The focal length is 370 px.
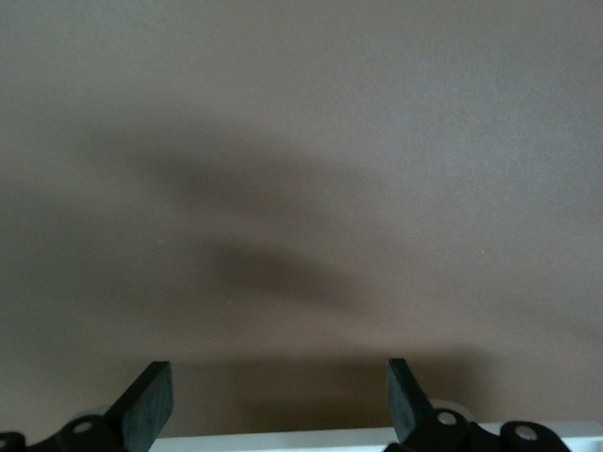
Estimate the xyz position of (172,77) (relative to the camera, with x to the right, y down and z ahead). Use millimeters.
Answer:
(-81, -94, 224)

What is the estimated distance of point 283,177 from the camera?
23.2 cm

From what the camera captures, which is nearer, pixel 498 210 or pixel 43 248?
pixel 498 210

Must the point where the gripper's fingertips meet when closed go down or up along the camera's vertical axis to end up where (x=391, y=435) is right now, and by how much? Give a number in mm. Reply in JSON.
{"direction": "down", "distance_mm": 39}

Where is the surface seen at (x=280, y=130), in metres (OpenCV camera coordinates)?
(-0.015, -0.062, 0.226)

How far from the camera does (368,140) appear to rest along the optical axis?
0.731ft

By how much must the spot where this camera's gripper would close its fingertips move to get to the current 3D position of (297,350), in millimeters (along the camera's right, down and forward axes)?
(5, 23, 94)

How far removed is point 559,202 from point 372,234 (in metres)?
0.115

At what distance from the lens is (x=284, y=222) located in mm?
239

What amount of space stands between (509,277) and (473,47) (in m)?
0.142

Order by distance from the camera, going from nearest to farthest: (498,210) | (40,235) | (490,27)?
(490,27) → (498,210) → (40,235)

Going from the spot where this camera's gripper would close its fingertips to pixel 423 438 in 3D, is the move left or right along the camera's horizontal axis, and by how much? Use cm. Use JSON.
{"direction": "right", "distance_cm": 4.2}

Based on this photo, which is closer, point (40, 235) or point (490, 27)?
point (490, 27)

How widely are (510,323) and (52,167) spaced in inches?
12.74

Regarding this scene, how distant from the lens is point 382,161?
22.5 cm

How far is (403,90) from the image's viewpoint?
215 mm

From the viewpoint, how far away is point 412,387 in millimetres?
124

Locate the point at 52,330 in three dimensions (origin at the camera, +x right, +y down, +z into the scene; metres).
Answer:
(-0.189, 0.075, 0.272)

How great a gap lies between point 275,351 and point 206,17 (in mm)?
221

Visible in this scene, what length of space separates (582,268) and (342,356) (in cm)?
16.5

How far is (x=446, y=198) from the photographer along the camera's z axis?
227 millimetres

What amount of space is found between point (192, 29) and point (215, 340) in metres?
0.205

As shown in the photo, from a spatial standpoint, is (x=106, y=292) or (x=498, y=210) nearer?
(x=498, y=210)

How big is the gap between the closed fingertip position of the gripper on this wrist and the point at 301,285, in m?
0.087

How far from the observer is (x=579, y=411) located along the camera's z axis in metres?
0.251

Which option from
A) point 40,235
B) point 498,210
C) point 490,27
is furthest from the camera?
point 40,235

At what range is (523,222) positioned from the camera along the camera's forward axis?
22.6 centimetres
